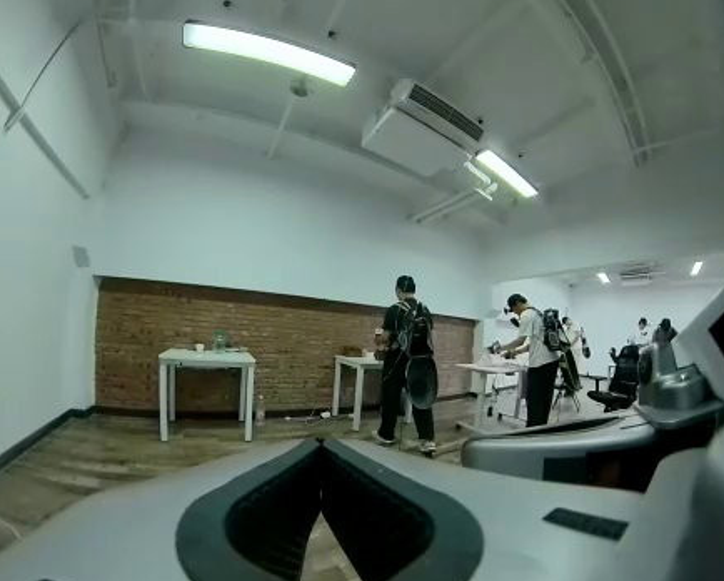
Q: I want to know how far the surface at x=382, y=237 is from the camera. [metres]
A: The z-distance from the camera to the surface at x=382, y=237 is 3.5 m.
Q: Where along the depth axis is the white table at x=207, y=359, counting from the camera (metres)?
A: Along the camera's viewing axis, the white table at x=207, y=359 is 1.8 m out.
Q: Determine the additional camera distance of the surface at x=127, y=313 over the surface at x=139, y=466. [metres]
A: Relative to the camera, the surface at x=127, y=313 is deeper than the surface at x=139, y=466 by 0.8 m.
